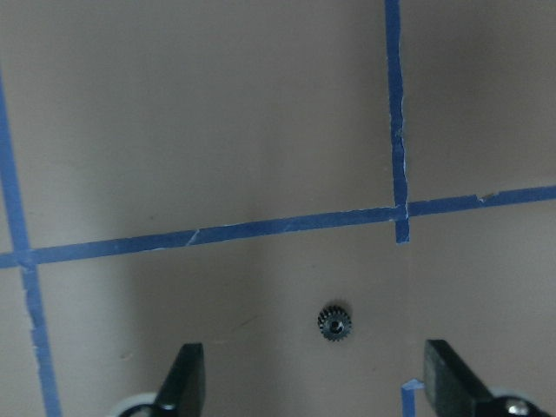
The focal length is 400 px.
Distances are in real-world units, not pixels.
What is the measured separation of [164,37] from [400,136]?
6.34 inches

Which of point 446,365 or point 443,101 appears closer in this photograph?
point 446,365

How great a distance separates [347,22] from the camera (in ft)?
0.831

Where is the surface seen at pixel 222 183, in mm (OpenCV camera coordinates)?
(-37, -17, 257)

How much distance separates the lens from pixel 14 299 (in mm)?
252

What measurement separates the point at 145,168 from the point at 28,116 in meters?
0.073

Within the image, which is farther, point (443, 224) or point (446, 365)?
point (443, 224)

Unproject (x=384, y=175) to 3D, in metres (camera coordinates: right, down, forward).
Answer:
(0.070, -0.023, 0.269)

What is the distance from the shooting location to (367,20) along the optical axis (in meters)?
0.254

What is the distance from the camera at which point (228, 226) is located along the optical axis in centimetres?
26.2

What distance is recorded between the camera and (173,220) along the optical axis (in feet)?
0.843

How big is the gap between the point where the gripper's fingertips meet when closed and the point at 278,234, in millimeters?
115

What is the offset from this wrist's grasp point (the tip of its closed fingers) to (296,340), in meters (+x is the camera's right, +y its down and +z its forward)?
(-0.001, 0.033, 0.117)

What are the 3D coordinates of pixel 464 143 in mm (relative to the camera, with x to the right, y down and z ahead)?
(125, -45, 273)

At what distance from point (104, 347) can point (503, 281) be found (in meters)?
0.280

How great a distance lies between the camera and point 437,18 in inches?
10.21

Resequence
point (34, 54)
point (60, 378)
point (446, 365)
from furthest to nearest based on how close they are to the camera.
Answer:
point (60, 378) → point (34, 54) → point (446, 365)

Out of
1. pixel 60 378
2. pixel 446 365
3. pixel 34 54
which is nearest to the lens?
pixel 446 365

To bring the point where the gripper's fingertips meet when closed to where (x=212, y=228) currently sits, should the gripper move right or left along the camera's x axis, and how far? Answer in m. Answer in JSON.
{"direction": "left", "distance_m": 0.056}

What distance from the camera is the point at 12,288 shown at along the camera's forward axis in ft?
0.823

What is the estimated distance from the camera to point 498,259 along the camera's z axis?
0.943ft

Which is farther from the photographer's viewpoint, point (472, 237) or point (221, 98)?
point (472, 237)

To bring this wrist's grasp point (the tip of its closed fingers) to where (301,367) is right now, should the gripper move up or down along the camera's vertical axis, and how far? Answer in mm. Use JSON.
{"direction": "down", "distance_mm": 53}

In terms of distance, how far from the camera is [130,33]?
239 mm

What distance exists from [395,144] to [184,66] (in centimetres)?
14.3

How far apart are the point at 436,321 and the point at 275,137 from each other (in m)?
0.173

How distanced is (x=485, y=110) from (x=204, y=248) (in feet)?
0.686
